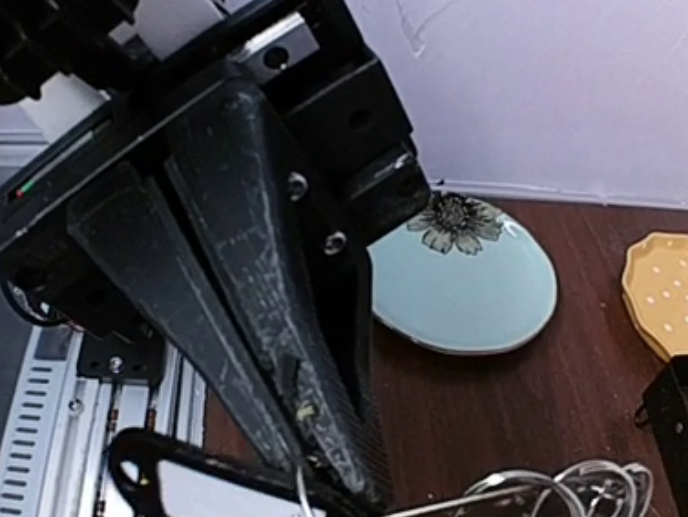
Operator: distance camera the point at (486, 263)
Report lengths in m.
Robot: about 0.584 m
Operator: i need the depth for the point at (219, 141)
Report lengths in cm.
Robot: about 11.1 cm
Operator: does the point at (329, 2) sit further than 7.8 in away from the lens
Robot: no
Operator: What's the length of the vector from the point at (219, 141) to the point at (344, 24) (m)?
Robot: about 0.045 m
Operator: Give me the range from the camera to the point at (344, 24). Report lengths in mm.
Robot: about 134 mm
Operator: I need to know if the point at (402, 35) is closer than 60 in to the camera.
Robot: yes
